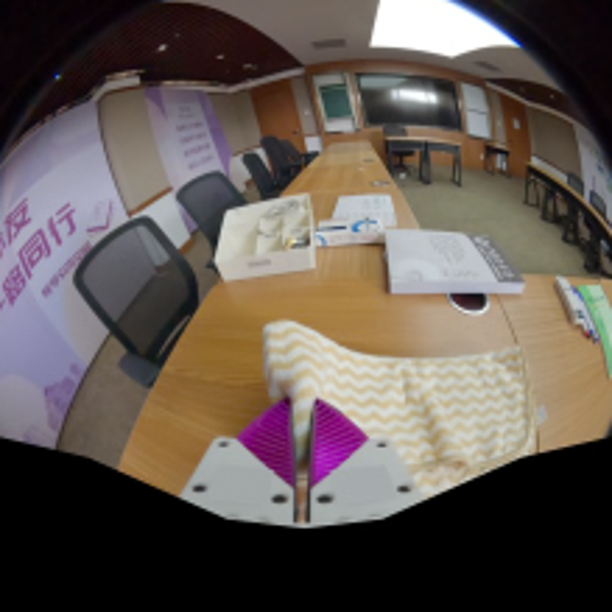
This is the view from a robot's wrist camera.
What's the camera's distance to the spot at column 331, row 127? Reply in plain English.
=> 159.8 inches from the camera.
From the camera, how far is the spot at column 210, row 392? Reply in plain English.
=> Estimated at 12.7 inches.
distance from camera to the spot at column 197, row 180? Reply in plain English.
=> Estimated at 45.5 inches.
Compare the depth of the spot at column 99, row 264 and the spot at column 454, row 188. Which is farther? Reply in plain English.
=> The spot at column 454, row 188, it's more distant.
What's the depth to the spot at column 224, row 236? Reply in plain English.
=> Around 22.0 inches.
